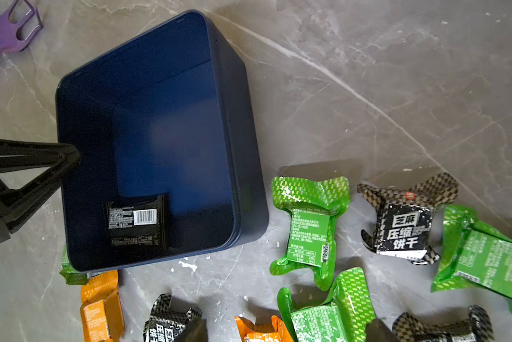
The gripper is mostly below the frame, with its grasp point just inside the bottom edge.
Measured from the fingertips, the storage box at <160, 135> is 250 millimetres away.
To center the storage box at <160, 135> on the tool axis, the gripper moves 141 millimetres left and 30 millimetres up.
